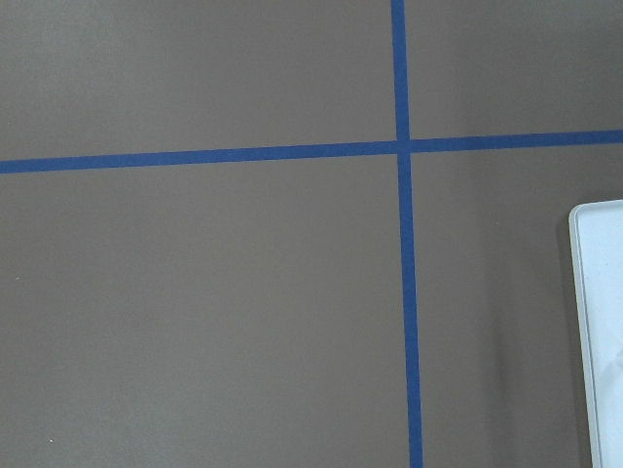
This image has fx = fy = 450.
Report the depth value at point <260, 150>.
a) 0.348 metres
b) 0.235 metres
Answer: a)
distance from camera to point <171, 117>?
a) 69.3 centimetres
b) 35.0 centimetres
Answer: b)
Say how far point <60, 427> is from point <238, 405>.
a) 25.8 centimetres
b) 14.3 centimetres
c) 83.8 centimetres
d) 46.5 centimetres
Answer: b)
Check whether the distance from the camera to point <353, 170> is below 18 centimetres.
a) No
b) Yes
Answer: a)
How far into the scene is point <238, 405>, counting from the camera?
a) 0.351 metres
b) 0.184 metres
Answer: a)
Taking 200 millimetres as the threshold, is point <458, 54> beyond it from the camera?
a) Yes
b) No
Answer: a)
